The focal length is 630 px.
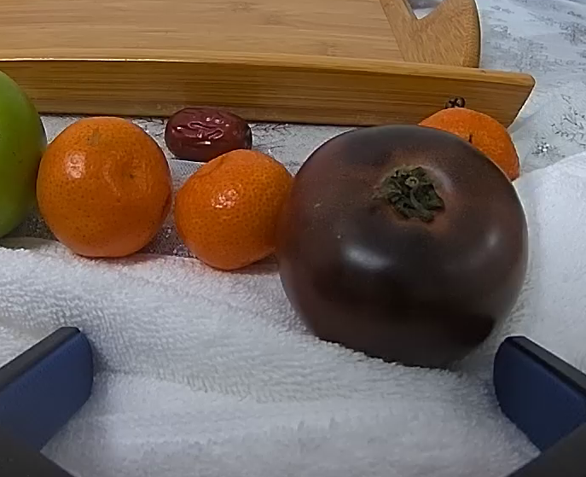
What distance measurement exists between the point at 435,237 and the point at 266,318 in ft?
0.17

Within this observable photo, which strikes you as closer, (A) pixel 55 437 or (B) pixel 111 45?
(A) pixel 55 437

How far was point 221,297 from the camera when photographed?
0.566ft

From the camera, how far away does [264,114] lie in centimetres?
24.2

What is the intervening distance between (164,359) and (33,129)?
0.272ft

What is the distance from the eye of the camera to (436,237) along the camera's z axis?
0.459 feet

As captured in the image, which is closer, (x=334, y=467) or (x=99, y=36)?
(x=334, y=467)

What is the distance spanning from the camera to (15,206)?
172mm

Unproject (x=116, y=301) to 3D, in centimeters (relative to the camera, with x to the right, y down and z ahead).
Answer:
(-4.4, 1.6, 15.3)

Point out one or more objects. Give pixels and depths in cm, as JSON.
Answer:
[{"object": "dried green calyx", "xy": [410, 194], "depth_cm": 14.5}]

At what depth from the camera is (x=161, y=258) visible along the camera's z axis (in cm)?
18.6

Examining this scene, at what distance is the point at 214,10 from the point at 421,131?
21.2 centimetres

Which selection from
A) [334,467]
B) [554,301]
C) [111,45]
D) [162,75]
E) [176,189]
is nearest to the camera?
[334,467]

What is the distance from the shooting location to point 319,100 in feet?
0.78

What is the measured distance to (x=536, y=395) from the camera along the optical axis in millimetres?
114

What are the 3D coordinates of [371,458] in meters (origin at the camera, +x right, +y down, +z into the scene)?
(0.015, 0.044, 0.121)

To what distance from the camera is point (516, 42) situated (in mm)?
356

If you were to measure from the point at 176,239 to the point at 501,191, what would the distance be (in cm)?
9.8
